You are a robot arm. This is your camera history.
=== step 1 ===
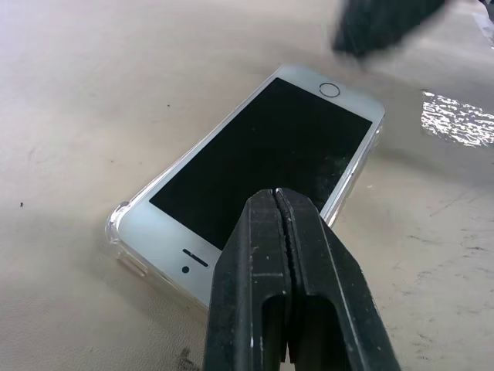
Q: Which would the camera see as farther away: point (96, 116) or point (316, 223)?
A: point (96, 116)
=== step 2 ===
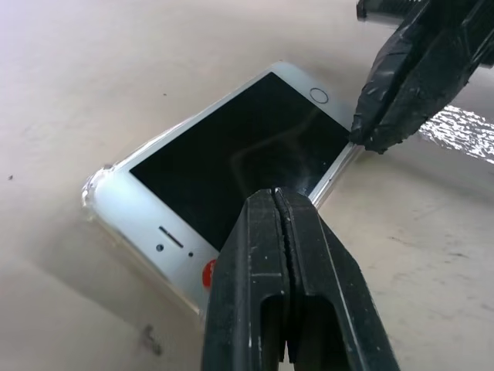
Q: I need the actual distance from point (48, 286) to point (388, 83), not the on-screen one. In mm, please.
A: 134
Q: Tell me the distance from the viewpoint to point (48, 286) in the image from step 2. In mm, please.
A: 87
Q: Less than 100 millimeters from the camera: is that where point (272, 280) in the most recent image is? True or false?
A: true
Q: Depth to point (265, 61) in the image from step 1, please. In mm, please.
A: 172
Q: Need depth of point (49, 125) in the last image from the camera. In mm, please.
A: 117
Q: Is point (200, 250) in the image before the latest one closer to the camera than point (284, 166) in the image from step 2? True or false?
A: true
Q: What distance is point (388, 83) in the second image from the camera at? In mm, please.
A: 115
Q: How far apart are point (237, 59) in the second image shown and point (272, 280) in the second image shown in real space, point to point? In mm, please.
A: 135
